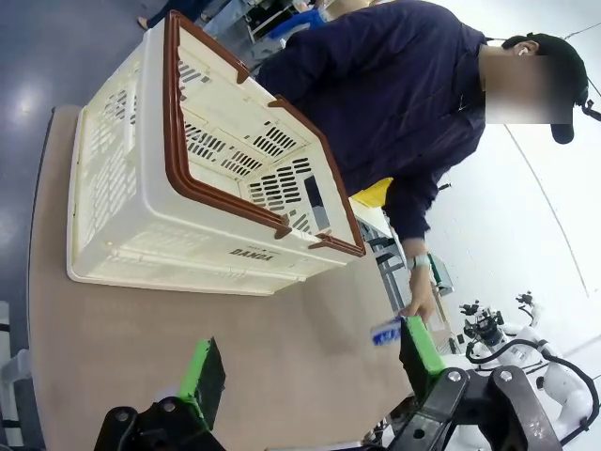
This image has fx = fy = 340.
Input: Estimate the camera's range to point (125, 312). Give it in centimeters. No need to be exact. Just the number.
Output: 39
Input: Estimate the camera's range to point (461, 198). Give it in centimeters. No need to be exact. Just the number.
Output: 330
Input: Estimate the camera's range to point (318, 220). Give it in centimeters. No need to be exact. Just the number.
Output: 60
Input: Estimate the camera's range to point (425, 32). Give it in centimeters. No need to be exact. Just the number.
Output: 64
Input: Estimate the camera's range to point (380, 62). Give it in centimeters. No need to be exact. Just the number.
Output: 68
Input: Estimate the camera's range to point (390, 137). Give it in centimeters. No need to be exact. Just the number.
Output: 79
